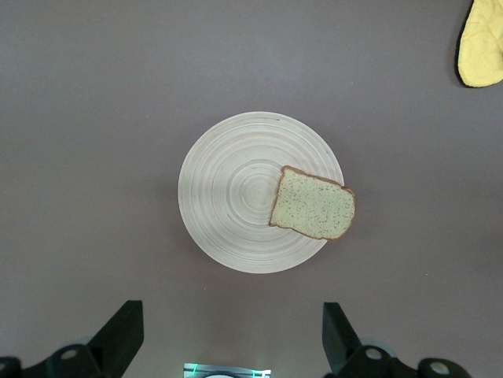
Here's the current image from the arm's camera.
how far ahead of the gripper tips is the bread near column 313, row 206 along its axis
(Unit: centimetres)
Roughly 38.1 centimetres
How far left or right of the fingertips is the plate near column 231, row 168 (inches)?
Left by 1.3 inches
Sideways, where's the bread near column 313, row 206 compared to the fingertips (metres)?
Right by 0.115 metres
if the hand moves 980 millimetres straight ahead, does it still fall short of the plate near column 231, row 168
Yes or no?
No
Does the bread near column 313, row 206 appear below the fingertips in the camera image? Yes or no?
No
